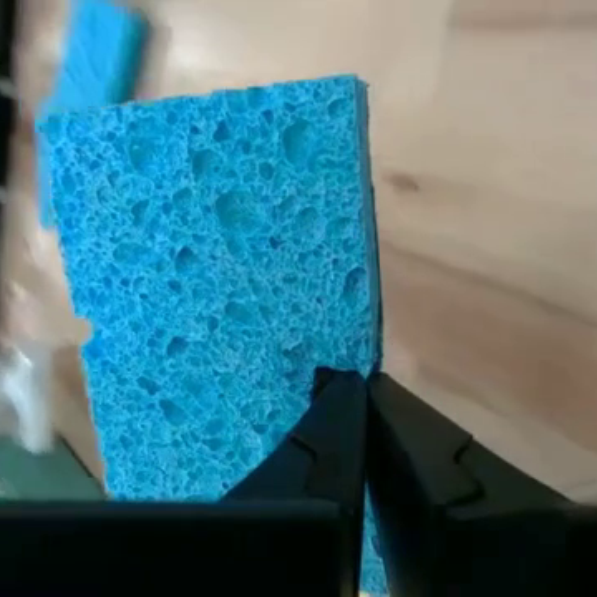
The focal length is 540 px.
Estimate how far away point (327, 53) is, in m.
0.226
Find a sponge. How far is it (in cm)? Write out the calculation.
Pixel: (211, 189)
Edges: (77, 313), (377, 274)
Size in the image = sqrt((377 - 77)^2 + (313 - 274)^2) = 303 px
Actual size: about 6.2 cm
Depth = focal length * actual size / size in the image = 540 * 6.2 / 303 = 11.0 cm
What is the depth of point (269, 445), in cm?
10.9
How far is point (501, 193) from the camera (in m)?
0.172
